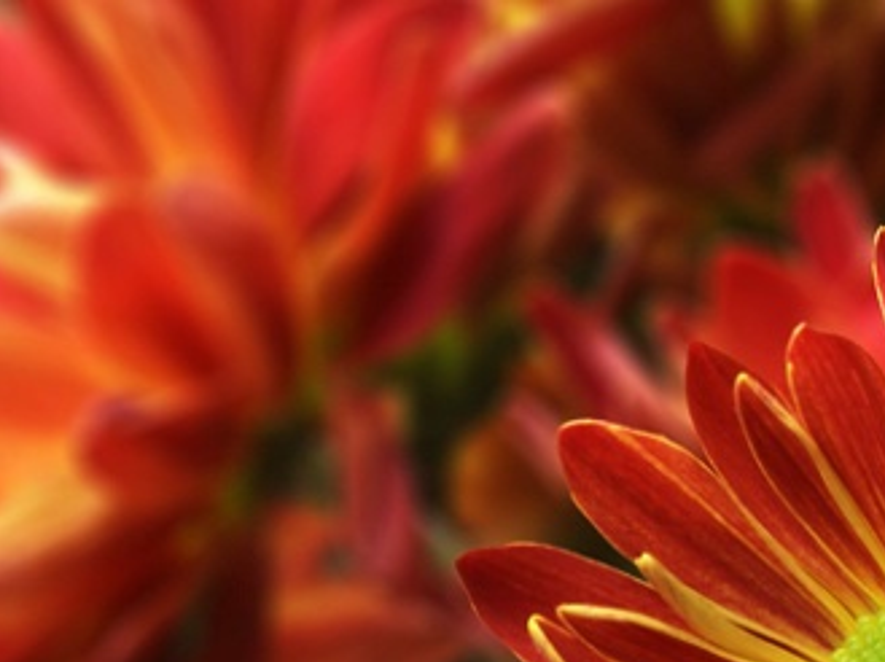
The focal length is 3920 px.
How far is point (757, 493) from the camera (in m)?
0.226
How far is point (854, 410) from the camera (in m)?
0.224
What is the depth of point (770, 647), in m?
0.231
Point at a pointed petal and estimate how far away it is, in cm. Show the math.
Position in the image: (684, 526)
Endpoints: (563, 429), (832, 644)
Size in the image = √((832 − 563)² + (644 − 429)²) = 344 px
Physical size ≈ 2.0 cm
Distance = focal length × physical size / size in the image = 3920 × 2.0 / 344 = 22.8 cm
